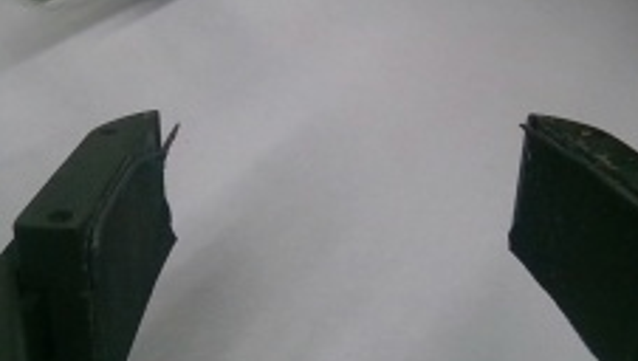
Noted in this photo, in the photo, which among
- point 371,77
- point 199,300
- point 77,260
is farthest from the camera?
point 371,77

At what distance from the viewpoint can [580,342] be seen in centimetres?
16.2

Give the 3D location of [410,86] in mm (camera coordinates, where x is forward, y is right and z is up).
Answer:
(188, 28, 29)

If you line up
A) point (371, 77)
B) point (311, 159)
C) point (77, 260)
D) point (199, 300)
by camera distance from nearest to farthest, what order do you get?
point (77, 260), point (199, 300), point (311, 159), point (371, 77)

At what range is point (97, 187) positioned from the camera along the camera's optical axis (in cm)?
7.4

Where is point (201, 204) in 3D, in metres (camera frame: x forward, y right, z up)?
(0.147, -0.028, -0.006)

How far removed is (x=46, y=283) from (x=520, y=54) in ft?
0.601

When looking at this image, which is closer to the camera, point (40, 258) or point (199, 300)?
point (40, 258)

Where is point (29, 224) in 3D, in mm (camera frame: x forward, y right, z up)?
(67, -32, -5)

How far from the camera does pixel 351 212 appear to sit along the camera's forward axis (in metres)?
0.159

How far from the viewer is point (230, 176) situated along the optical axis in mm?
153

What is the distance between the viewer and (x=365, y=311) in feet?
0.482

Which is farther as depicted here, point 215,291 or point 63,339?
point 215,291

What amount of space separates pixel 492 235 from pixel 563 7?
0.111 m

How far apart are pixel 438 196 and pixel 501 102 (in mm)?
46

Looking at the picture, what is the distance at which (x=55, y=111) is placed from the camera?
0.478ft

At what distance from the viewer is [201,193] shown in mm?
148

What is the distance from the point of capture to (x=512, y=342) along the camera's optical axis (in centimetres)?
15.6

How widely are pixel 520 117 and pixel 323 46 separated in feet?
0.218

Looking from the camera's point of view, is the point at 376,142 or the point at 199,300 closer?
the point at 199,300

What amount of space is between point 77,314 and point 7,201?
76 millimetres

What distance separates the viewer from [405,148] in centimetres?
17.5

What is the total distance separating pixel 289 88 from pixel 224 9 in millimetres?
33
